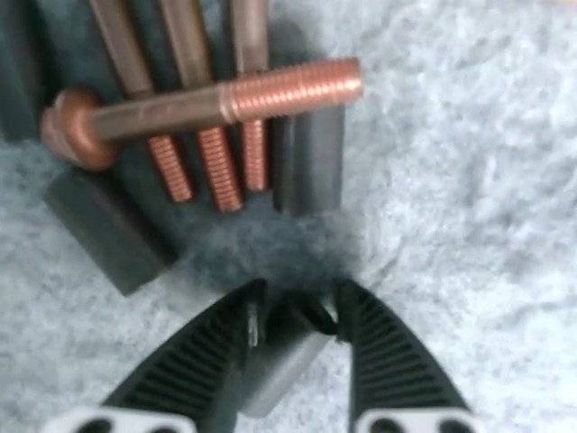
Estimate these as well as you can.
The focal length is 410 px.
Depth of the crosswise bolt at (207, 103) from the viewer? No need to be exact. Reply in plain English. The crosswise bolt at (207, 103) appears at a camera distance of 0.09 meters.
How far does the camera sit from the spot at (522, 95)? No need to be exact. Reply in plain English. The z-distance from the camera to the spot at (522, 95) is 0.11 meters.
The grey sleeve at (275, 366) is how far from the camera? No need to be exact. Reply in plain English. Along the camera's viewing axis, the grey sleeve at (275, 366) is 0.11 meters out.
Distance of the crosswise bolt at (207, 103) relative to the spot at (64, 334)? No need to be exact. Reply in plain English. The vector from the spot at (64, 334) to the crosswise bolt at (207, 103) has a length of 0.09 meters.
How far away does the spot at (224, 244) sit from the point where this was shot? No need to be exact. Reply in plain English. The depth of the spot at (224, 244) is 0.12 meters.
